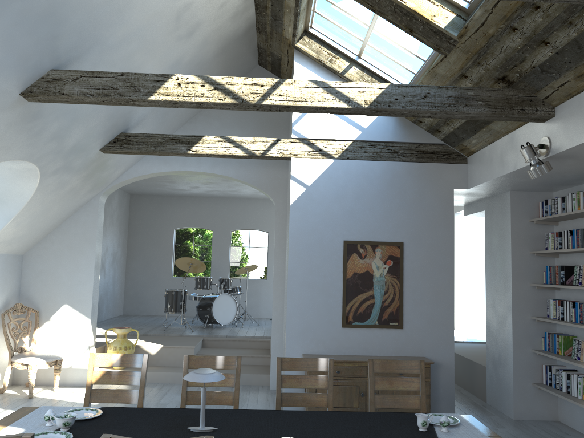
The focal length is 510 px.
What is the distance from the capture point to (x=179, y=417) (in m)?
3.26

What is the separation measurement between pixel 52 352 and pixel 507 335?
20.1 ft

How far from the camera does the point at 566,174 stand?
17.1 ft

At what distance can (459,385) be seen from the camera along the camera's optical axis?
25.5 ft

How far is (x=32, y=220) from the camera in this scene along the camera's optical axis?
6.50 metres

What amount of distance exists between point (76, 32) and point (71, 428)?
2987 mm

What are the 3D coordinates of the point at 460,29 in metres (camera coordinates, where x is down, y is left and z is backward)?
(-1.61, -1.43, -4.29)

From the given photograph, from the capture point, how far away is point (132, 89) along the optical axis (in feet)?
14.0

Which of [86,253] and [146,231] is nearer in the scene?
[86,253]

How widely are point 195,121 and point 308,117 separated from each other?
81.2 inches

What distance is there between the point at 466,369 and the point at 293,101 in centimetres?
526

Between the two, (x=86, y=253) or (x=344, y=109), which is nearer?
(x=344, y=109)

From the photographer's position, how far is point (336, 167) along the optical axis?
626 cm

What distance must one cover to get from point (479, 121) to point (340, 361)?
3.02m

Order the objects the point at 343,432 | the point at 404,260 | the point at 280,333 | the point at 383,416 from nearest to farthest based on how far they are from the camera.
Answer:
the point at 343,432
the point at 383,416
the point at 404,260
the point at 280,333

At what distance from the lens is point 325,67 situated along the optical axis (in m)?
6.35

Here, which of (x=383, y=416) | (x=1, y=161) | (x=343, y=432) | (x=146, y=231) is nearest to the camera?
(x=343, y=432)

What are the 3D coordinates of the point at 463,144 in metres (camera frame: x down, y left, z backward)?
(-0.89, -2.07, -6.08)

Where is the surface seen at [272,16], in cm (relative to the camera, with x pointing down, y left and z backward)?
(-237, 22, -592)

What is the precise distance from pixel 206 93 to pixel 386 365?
272 centimetres

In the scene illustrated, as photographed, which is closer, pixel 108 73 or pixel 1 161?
pixel 108 73

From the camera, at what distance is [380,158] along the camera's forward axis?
6312 millimetres

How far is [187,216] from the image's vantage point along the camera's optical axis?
12.5 metres
